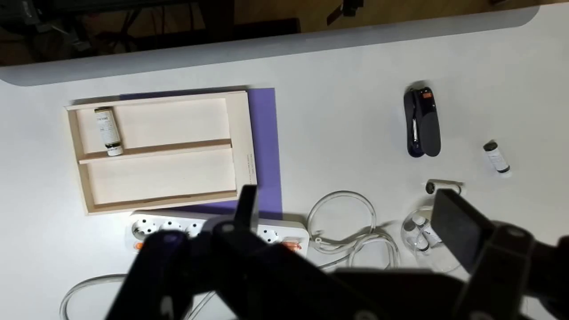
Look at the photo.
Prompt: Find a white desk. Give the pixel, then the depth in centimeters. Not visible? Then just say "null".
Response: (x=338, y=120), 60.8 cm

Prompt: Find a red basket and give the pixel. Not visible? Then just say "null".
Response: null

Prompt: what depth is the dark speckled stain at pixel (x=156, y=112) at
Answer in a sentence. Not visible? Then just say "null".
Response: null

